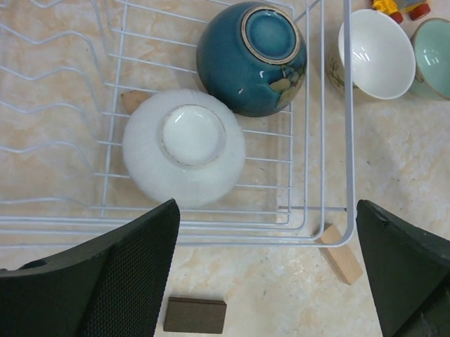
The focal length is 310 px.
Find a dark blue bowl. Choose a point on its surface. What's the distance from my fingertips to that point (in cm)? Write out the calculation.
Where the fingertips would meet: pixel (268, 208), depth: about 14.9 cm
Dark blue bowl: pixel (251, 49), depth: about 27.8 cm
Forward = object depth - fingertip depth = 27.8 - 14.9 = 12.9 cm
Right of the fingertips: about -1.5 cm
Down from the fingertips: about -12.9 cm
Total distance = sqrt(forward^2 + right^2 + down^2) = sqrt(12.9^2 + (-1.5)^2 + (-12.9)^2) = 18.3 cm
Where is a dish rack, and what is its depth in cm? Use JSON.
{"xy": [60, 53], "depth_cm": 30.9}
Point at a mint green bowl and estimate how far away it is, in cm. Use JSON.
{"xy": [446, 80], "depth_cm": 45.3}
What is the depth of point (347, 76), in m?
0.288
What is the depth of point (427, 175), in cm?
45.7
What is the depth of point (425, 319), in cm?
8.4
